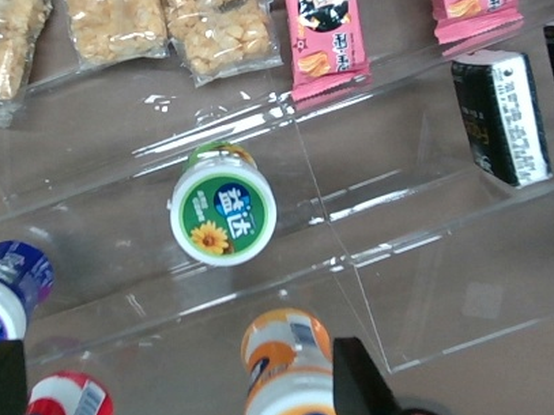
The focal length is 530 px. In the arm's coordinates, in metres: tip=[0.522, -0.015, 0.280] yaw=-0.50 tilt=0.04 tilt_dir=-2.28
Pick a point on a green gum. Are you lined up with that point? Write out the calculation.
Green gum: at (223, 206)
Going straight down, the gripper lands at: (201, 228)
Offset right in the picture ≈ 0.013 m
Offset up in the picture ≈ 0.013 m
Picture right, in the arm's axes = (cos(yaw), sin(yaw)) = (cos(-0.50), sin(-0.50)) = (0.878, -0.479)
Picture up, in the arm's axes = (-sin(yaw), cos(yaw)) = (0.479, 0.878)
Move = offset right × picture right + offset up × picture up = 0.013 × (0.878, -0.479) + 0.013 × (0.479, 0.878) = (0.018, 0.005) m
New position = tip + move = (0.522, -0.015) + (0.018, 0.005) = (0.540, -0.010) m
Length of the move = √(0.018² + 0.005²) = 0.019 m
Lined up (within 0.02 m)? 0.019 < 0.02, so yes
